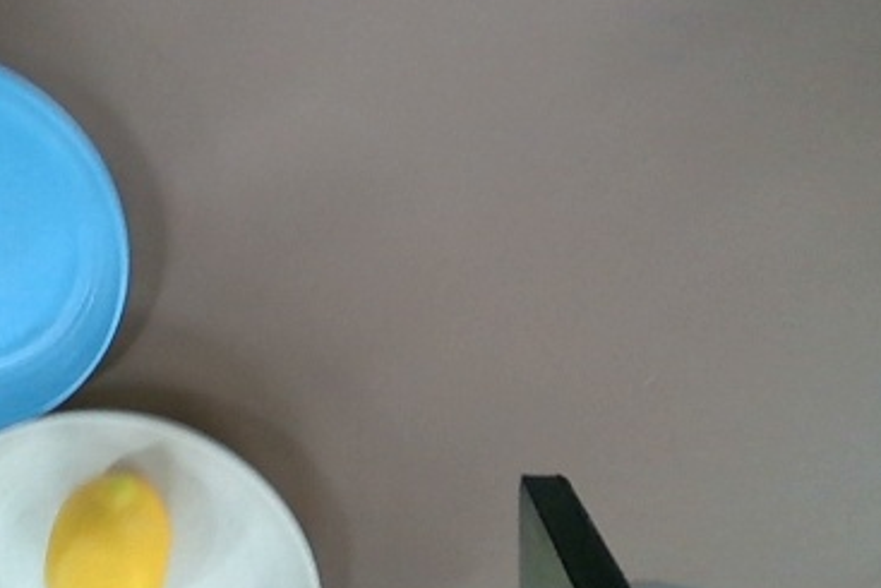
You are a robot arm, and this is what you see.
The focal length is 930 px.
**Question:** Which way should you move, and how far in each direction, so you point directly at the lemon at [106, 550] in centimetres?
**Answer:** 8.3 centimeters left, 15.9 centimeters down

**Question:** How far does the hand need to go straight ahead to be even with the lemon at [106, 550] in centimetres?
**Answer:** About 26.2 centimeters

